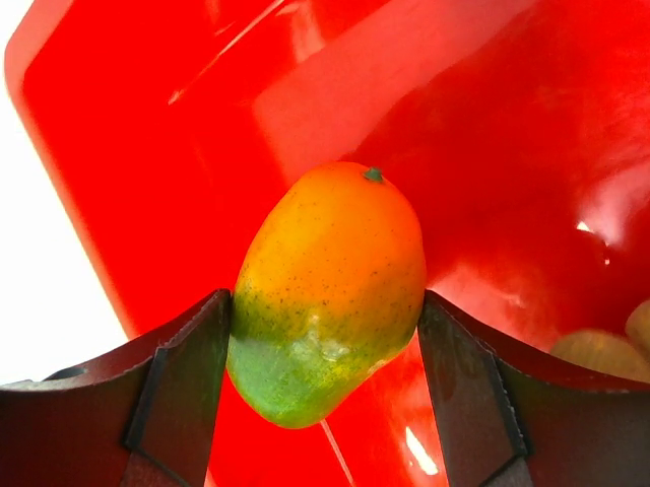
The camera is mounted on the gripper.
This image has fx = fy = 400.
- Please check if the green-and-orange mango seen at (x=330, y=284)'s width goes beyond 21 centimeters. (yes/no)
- No
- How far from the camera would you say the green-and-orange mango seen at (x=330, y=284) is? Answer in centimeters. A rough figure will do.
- 12 centimeters
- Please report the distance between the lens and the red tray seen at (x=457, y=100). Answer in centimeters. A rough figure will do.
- 16 centimeters
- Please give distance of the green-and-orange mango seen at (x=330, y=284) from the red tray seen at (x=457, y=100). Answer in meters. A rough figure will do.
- 0.09 meters
